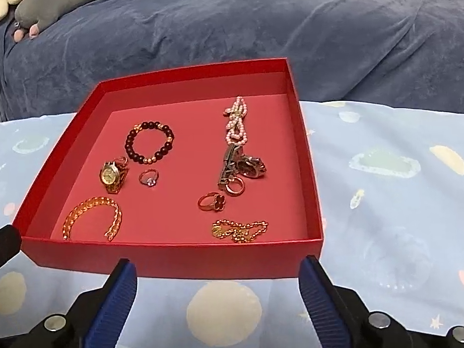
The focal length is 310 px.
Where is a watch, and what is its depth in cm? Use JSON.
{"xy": [114, 170], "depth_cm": 27.9}
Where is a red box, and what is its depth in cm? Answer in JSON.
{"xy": [161, 94], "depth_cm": 37.4}
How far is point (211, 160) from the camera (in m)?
0.30
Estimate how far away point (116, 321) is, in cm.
9.3
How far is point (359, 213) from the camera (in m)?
0.22
